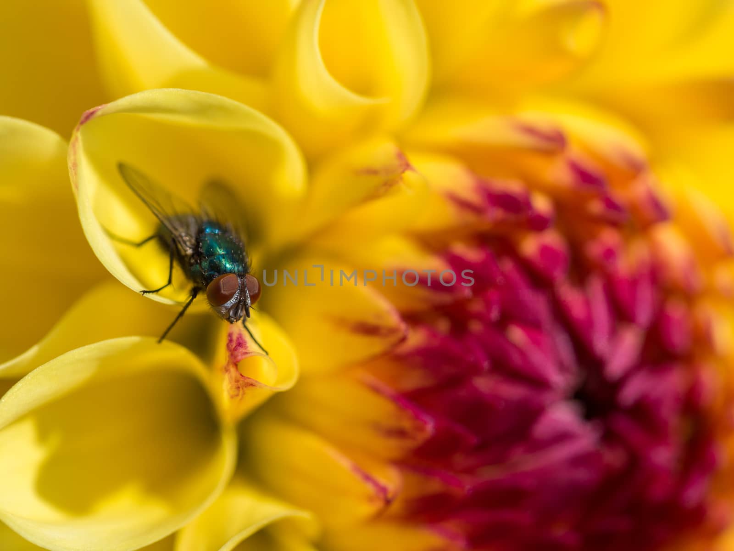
Q: For this image, determine the depth of the curled yellow petal at (x=179, y=169). In metres, please.
A: 0.06 m
Q: Could you estimate how far the fly at (x=200, y=248) is from the camera? In metres, please.
A: 0.07 m
Q: For a two-finger grasp, how wide is the curled yellow petal at (x=179, y=169)? In metres, please.
A: 0.01 m
